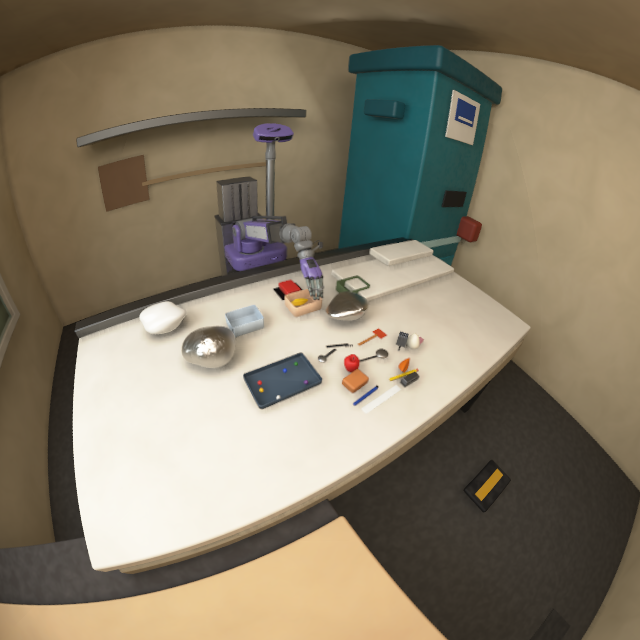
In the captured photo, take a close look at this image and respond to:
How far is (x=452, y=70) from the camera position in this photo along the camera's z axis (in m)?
1.028

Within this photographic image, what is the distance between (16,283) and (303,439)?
2367mm

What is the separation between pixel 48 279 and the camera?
1688 millimetres

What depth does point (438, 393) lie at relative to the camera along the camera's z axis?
87.6 centimetres

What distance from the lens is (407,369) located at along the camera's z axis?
954 millimetres

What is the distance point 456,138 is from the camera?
4.643ft

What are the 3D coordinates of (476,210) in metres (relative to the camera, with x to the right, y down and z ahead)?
(1.324, -0.926, 2.006)

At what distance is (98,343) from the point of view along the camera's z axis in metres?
0.915

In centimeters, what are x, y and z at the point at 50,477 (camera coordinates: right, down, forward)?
(-169.7, 99.2, 98.0)

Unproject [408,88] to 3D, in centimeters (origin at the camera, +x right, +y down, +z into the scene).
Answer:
(54.2, -141.9, 125.6)

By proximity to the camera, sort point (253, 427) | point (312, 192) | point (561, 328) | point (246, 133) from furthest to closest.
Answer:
point (312, 192)
point (246, 133)
point (561, 328)
point (253, 427)

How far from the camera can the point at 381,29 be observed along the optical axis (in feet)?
4.416

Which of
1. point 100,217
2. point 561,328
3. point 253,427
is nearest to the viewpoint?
point 253,427

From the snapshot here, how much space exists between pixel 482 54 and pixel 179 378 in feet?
9.672

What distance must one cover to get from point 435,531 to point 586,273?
76.16 inches

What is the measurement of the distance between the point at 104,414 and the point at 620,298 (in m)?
2.821

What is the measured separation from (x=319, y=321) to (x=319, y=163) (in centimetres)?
219.5

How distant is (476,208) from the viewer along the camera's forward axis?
6.557ft

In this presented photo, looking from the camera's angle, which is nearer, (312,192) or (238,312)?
(238,312)

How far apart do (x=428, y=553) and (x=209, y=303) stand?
1.627 metres

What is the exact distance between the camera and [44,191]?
1301 mm

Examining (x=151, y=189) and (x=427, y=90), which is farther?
(x=151, y=189)
